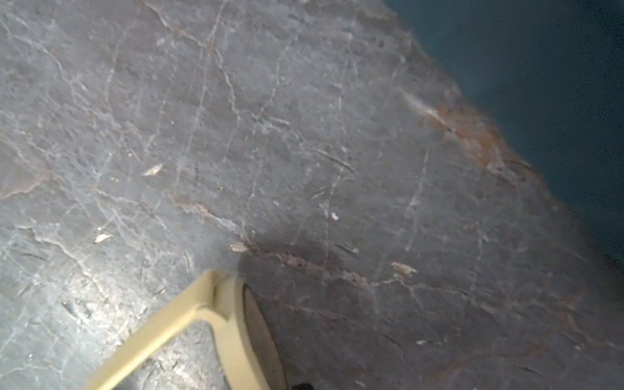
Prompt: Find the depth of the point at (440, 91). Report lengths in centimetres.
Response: 10.8 cm

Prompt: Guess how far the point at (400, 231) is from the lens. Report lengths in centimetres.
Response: 10.8 cm

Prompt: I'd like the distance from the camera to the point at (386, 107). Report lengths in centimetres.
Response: 10.8 cm

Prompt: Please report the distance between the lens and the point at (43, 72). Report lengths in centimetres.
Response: 10.2 cm

